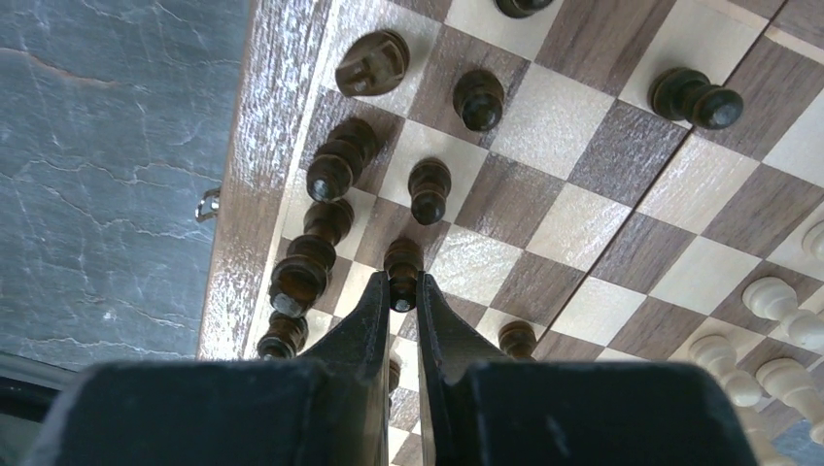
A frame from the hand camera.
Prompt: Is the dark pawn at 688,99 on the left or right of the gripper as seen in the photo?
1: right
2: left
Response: 1: right

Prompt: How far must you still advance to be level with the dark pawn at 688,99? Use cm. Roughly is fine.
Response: 2 cm

